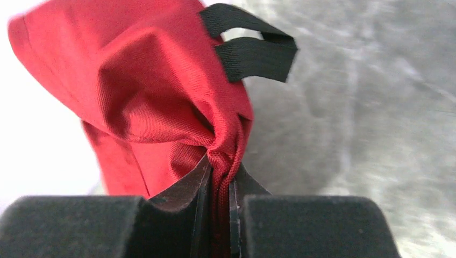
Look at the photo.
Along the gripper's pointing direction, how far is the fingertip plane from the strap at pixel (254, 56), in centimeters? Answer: Roughly 2.9 centimeters ahead of the tips.
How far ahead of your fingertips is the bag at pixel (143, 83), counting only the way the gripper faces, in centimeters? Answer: 1.7 centimeters forward.
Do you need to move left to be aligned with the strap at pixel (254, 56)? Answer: No
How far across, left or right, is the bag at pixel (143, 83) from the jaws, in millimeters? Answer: 42 millimeters left or so.
